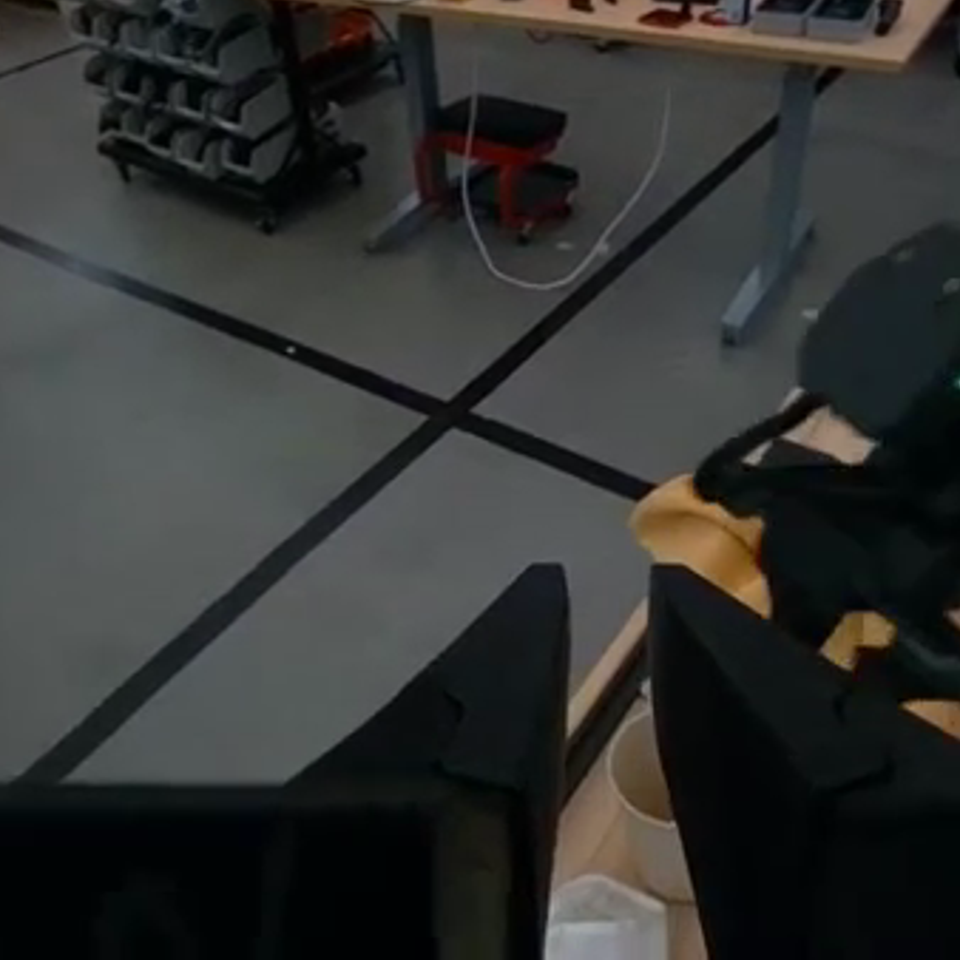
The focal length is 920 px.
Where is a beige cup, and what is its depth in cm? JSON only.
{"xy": [637, 779], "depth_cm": 58.8}
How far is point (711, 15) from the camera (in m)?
2.254
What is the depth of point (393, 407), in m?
2.443
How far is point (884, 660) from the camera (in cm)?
37.5
